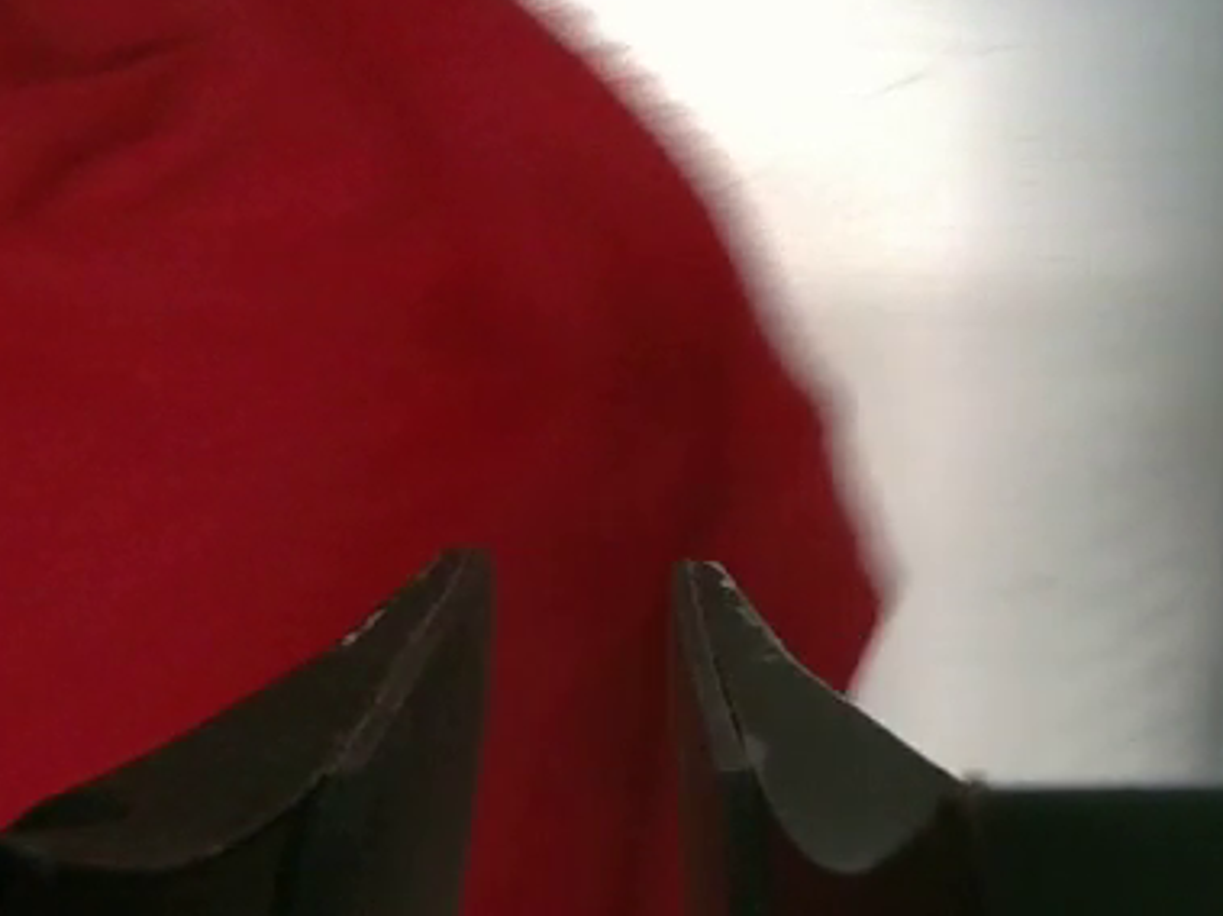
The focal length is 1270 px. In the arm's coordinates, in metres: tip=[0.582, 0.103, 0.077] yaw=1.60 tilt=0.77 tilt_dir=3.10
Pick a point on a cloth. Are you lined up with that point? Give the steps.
Cloth: pixel (121, 253)
Spot straight below the gripper: (565, 511)
Offset right in the picture: about -0.067 m
Offset up in the picture: about 0.041 m
Picture right, in the arm's axes = (cos(yaw), sin(yaw)) = (cos(1.60), sin(1.60)) = (-0.029, 1.000)
Picture up, in the arm's axes = (-sin(yaw), cos(yaw)) = (-1.000, -0.029)
Move = offset right * picture right + offset up * picture up = -0.067 * (-0.029, 1.000) + 0.041 * (-1.000, -0.029) = (-0.039, -0.068) m
Goal = tip + move = (0.582, 0.103) + (-0.039, -0.068) = (0.543, 0.035) m
Length of the move = sqrt((-0.039)^2 + (-0.068)^2) = 0.078 m
Lined up (within 0.02 m)? 0.078 >= 0.02, so no
